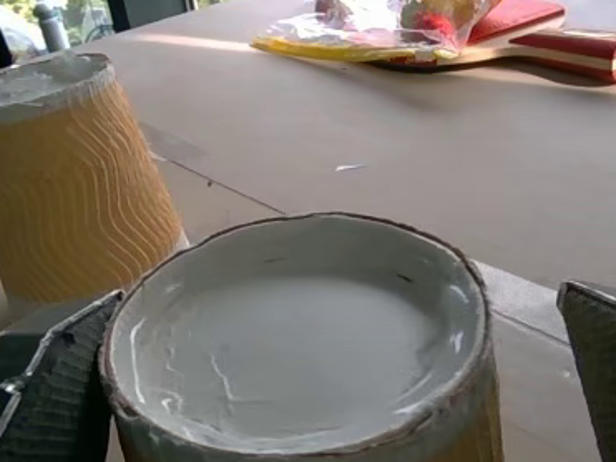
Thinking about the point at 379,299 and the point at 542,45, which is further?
the point at 542,45

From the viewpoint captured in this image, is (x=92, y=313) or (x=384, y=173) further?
(x=384, y=173)

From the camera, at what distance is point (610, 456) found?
0.294 ft

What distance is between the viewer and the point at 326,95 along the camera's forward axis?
17.11 inches

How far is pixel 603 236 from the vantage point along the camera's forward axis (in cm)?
24.8

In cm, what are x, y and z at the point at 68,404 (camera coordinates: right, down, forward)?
(-2.9, 2.1, 7.8)

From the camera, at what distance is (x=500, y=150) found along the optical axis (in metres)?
0.324

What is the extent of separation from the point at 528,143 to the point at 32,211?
0.229 m

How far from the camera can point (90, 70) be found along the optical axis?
220 mm

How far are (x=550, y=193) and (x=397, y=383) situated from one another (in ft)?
0.733

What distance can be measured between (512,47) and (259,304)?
0.387 metres

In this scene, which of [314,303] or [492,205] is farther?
[492,205]

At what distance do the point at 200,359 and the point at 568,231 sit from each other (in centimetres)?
20.4

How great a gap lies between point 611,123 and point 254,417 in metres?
0.311

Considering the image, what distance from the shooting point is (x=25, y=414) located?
0.068 metres

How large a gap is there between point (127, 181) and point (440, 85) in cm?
25.6

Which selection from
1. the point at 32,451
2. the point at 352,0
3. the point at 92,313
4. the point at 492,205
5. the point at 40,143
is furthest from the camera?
the point at 352,0

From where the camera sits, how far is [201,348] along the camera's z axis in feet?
0.283

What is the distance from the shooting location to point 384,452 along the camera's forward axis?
67 millimetres

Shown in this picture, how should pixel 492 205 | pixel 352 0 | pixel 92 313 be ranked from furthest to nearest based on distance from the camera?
1. pixel 352 0
2. pixel 492 205
3. pixel 92 313

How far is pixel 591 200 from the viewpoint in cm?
27.2

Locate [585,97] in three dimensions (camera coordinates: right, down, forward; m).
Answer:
(0.151, -0.073, 0.369)

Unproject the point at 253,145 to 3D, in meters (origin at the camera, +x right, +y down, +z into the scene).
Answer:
(-0.031, -0.047, 0.373)
